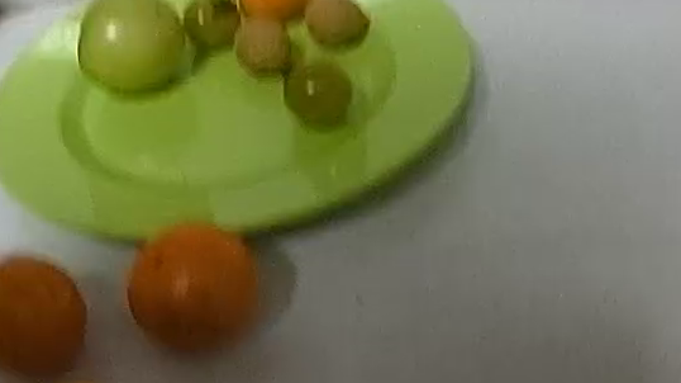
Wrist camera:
- Sweeping your gaze up the frame from its lower edge, which would you notice first, the orange at <194, 289> or the green fruit at <131, 32>?
- The orange
- Would a line sliding down from the top of the photo reach the green fruit at <131, 32> before the orange at <194, 289>?
- Yes
